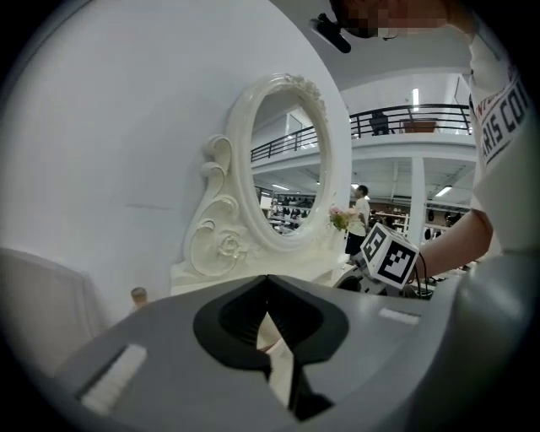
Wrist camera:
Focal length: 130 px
For the surface at (343,128) versus the surface at (376,137), closer to the camera is the surface at (343,128).
The surface at (319,196) and the surface at (179,144) are 572 mm apart.
From the camera, the surface at (319,196) is more distant than the surface at (293,296) by 511 mm.
As far as I can tell, the surface at (232,184) is 263 mm from the camera.
